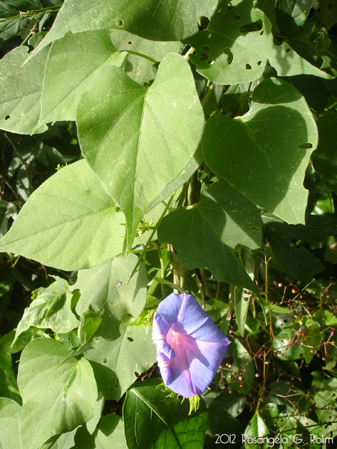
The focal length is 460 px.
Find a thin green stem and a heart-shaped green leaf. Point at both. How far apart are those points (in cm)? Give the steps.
Thin green stem: pixel (152, 234), depth ≈ 34.4 cm
Heart-shaped green leaf: pixel (140, 134), depth ≈ 25.6 cm
Difference across the image ≈ 5.8 cm
Depth difference = 34.4 - 25.6 = 8.8 cm
Straight-line distance = √(difference across the image² + depth difference²) = √(5.8² + 8.8²) = 10.5 cm
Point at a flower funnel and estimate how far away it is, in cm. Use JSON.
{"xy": [187, 345], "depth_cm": 32.2}
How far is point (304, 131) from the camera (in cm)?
28.7
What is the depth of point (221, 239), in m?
0.328
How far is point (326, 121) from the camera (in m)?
0.343
